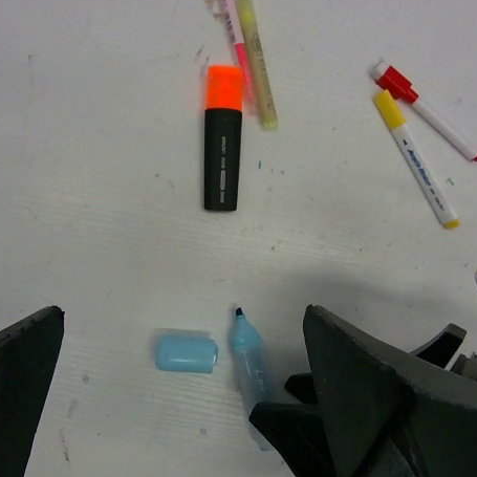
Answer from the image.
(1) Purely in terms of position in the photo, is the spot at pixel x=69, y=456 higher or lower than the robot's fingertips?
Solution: In the photo, the spot at pixel x=69, y=456 appears lower than the robot's fingertips.
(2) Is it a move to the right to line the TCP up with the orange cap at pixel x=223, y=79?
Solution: yes
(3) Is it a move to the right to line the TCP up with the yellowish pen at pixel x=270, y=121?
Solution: yes
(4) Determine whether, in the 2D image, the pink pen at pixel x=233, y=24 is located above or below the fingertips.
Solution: The pink pen at pixel x=233, y=24 appears above the fingertips in the 2D image.
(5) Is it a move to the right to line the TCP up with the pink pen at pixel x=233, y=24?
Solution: yes
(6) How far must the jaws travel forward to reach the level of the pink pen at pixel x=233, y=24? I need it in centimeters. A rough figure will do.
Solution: Looking down the gripper's axis, the fingertips are behind the pink pen at pixel x=233, y=24 by 25 centimeters.
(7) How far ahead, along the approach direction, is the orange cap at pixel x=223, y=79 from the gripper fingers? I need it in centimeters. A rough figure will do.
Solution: For the fingertips to be even with the orange cap at pixel x=223, y=79, the arm must advance 21 centimeters.
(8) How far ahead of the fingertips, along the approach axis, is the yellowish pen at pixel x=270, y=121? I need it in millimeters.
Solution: The axial distance from the jaws to the yellowish pen at pixel x=270, y=121 is 194 millimeters.
